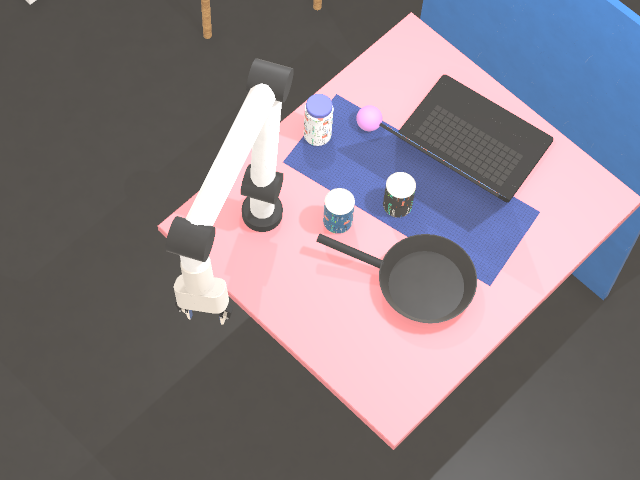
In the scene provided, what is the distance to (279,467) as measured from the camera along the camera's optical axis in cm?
399.6

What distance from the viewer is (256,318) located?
343.5cm

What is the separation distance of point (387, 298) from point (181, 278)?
1.837 feet

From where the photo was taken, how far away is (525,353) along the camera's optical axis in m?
4.18

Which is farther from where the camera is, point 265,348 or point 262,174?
point 265,348

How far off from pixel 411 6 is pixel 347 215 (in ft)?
4.84

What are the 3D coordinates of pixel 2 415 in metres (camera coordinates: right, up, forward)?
(-0.904, -0.500, 4.037)

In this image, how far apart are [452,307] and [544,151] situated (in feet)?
1.67

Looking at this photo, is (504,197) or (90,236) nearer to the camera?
(504,197)

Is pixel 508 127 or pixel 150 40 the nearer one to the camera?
pixel 508 127

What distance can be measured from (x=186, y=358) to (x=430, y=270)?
37.67 inches

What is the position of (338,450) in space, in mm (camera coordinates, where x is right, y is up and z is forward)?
(52, -597, 4024)

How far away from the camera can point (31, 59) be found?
458.0cm

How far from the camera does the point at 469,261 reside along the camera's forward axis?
347.2cm

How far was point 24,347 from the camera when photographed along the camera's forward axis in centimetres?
413.2

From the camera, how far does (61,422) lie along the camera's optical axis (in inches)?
158.80

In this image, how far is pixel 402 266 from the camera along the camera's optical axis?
11.484ft
